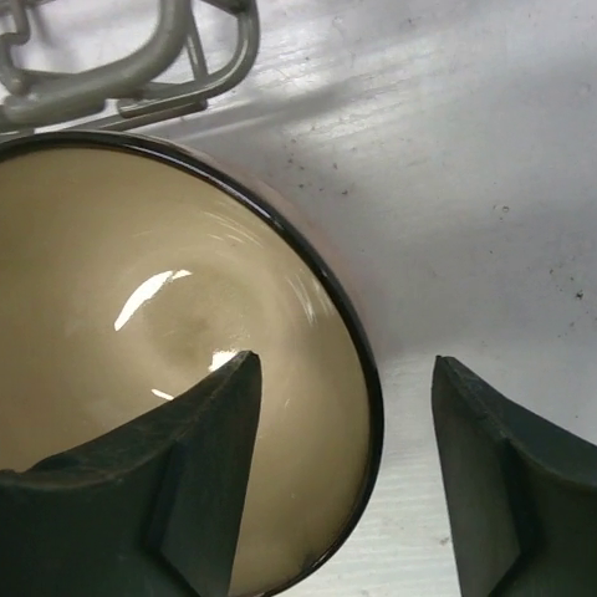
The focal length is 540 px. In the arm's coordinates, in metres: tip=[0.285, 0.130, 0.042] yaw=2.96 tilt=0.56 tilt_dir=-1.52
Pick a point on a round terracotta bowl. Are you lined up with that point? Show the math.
Round terracotta bowl: at (93, 266)
Going straight down, the gripper lands at: (361, 317)
Error right in the picture ≈ -0.080 m
Error up in the picture ≈ 0.021 m
Picture right, in the arm's axes = (cos(yaw), sin(yaw)) = (cos(2.96), sin(2.96)) = (-0.984, 0.181)
Picture up, in the arm's axes = (-sin(yaw), cos(yaw)) = (-0.181, -0.984)
Move = error right × picture right + error up × picture up = -0.080 × (-0.984, 0.181) + 0.021 × (-0.181, -0.984) = (0.075, -0.035) m
New position = tip + move = (0.285, 0.130) + (0.075, -0.035) = (0.360, 0.095) m
Length of the move = √(0.075² + (-0.035)²) = 0.083 m
Lined up (within 0.02 m)? 0.083 ≥ 0.02, so no
